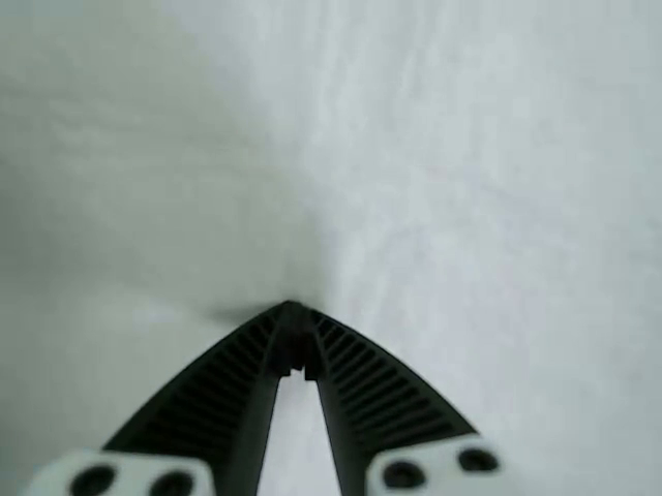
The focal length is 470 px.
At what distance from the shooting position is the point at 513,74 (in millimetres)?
132

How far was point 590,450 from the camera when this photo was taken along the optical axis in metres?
0.192

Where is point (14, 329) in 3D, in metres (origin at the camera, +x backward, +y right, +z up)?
(-0.131, -0.088, -0.022)

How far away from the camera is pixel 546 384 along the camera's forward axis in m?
0.176

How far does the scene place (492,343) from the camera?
167mm

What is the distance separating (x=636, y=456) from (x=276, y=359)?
0.582 feet

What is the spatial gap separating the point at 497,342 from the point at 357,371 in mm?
84

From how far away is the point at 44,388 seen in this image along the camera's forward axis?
13.9 cm

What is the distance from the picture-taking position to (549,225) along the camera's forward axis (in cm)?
15.1

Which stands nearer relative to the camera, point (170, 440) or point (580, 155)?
point (170, 440)

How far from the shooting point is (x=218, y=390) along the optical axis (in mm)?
95

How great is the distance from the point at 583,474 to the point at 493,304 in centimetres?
9.9

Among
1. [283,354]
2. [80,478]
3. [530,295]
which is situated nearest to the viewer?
[80,478]

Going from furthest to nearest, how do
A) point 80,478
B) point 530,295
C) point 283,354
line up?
point 530,295 → point 283,354 → point 80,478

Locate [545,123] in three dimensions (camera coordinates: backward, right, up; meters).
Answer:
(-0.138, 0.063, 0.037)

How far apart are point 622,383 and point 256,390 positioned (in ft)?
0.507

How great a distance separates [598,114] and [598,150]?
0.036ft

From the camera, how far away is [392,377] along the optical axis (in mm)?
100

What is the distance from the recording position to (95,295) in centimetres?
13.1

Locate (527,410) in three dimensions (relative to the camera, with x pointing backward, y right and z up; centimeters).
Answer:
(-18.0, 7.5, -6.2)

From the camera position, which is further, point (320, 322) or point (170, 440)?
point (320, 322)

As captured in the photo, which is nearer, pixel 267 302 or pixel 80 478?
pixel 80 478

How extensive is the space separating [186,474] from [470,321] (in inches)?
4.51
